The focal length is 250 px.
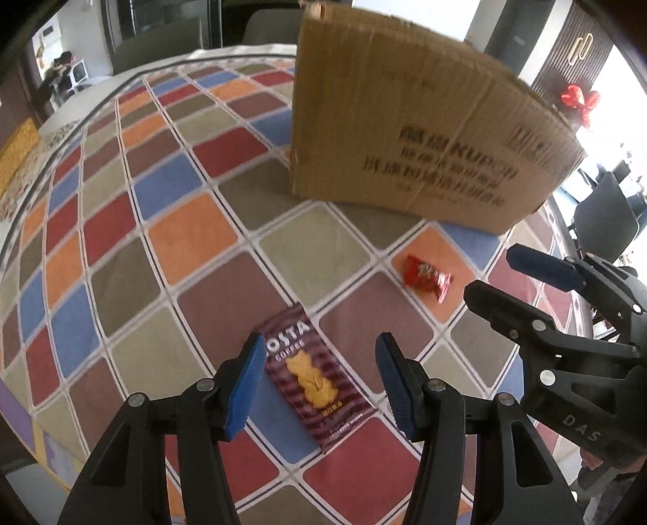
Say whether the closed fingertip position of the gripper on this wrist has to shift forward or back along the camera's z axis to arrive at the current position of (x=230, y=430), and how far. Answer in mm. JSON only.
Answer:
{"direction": "back", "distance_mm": 71}

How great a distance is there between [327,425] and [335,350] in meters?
0.051

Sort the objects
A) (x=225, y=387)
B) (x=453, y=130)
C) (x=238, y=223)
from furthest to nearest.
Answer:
(x=238, y=223) → (x=453, y=130) → (x=225, y=387)

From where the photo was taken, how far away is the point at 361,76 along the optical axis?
98 mm

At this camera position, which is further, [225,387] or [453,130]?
[453,130]

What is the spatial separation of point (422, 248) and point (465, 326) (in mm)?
77

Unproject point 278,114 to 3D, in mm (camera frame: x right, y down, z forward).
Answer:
(-53, -200, 261)

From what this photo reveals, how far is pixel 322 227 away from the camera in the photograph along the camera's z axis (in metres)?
0.198

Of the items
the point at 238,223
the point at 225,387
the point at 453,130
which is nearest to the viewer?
the point at 225,387

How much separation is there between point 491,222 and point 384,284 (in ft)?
0.442

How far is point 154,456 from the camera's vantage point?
0.147 feet

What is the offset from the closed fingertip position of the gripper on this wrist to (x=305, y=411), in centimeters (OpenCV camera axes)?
(-0.9, 4.9, 0.4)

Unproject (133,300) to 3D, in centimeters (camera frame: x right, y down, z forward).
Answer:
(-14.7, 2.1, 15.5)

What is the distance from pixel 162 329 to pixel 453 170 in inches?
9.48

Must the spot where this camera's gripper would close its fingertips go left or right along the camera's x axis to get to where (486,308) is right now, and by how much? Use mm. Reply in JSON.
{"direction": "right", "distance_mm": 83}

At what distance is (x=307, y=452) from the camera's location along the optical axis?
13.1cm

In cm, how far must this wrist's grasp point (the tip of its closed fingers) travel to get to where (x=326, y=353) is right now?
2.9

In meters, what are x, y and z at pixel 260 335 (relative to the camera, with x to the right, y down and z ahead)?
(-0.028, 0.028, 0.110)

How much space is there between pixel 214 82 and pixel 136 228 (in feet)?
1.019

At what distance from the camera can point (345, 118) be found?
0.412 ft

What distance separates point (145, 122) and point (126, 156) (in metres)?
0.081

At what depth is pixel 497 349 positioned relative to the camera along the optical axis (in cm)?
17.3

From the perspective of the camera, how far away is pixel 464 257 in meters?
0.206

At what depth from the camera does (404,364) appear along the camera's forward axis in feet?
0.280

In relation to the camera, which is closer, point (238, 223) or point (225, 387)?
point (225, 387)

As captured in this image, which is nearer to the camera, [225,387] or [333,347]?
[225,387]

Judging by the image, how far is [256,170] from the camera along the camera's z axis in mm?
217
